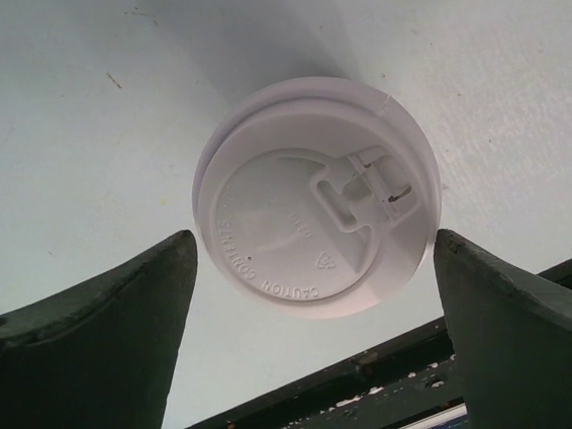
Along the tool axis, the white lid sits beyond the tool tip by 0.4 in.
